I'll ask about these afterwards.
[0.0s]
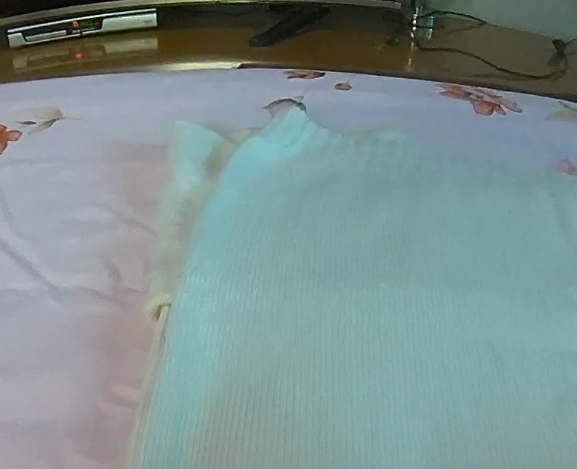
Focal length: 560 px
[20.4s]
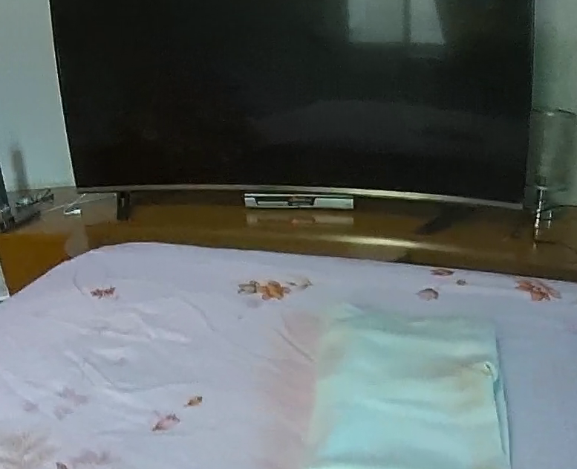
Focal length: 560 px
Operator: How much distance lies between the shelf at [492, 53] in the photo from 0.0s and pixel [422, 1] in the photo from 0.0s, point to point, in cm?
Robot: 18.4
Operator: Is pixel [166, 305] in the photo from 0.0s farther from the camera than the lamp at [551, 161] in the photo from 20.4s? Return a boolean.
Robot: false
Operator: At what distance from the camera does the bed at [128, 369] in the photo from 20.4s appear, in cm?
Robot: 60.9
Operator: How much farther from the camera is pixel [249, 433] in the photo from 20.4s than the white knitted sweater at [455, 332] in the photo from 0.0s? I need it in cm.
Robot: 28.5
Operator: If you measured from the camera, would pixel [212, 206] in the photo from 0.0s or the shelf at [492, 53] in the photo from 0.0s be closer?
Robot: pixel [212, 206] in the photo from 0.0s
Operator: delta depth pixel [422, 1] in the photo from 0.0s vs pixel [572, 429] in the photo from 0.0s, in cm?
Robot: 80.3
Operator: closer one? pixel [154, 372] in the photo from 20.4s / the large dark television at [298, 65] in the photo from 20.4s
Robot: pixel [154, 372] in the photo from 20.4s
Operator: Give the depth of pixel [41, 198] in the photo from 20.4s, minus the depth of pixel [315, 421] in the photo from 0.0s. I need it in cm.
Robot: 156.6
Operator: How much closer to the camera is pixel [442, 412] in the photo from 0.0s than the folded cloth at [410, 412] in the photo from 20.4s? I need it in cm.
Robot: 30.3
